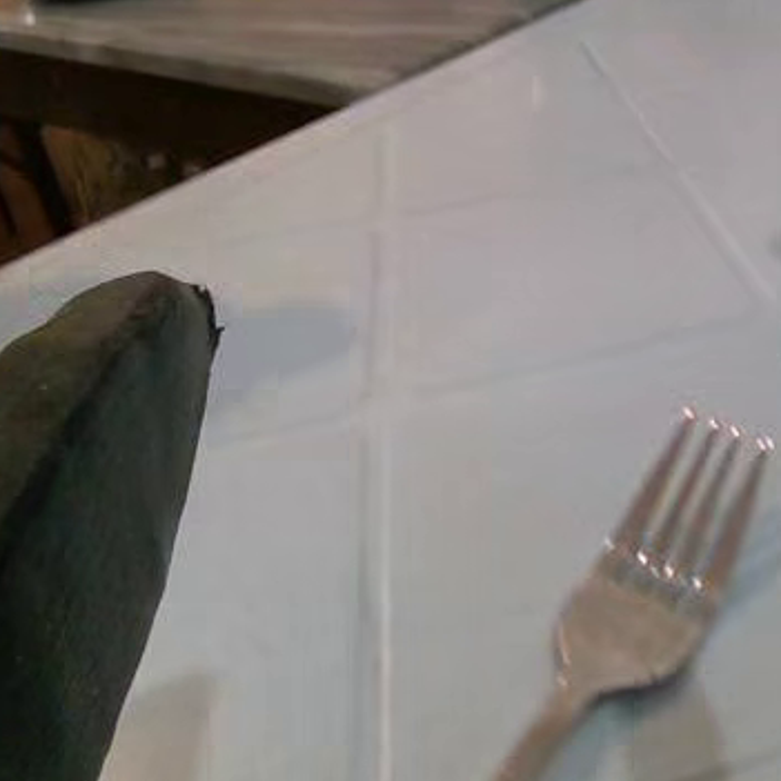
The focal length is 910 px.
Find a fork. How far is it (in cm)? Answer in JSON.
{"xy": [637, 617], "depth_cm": 16.0}
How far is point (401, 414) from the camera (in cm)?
22.3
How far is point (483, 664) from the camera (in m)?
0.159
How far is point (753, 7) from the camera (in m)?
0.533
